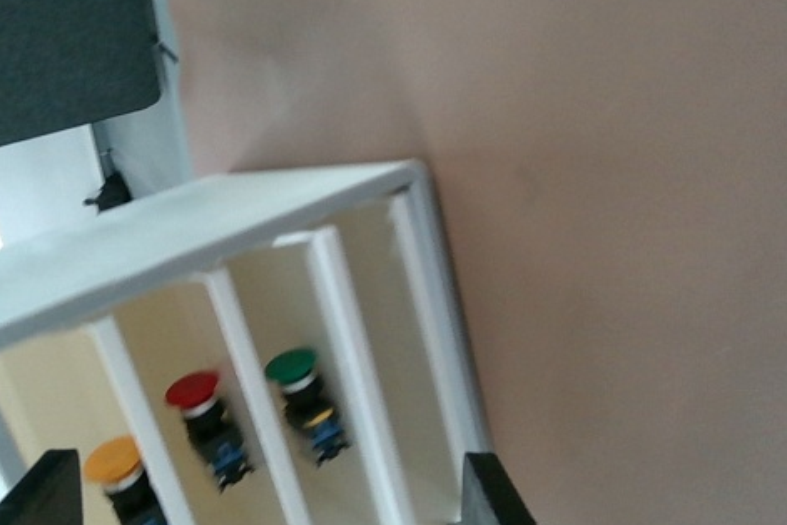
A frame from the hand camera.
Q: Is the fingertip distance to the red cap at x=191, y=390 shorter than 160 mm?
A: No
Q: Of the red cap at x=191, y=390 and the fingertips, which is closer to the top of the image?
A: The red cap at x=191, y=390
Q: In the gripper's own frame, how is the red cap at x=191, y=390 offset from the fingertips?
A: Left 73 mm, down 62 mm and forward 272 mm
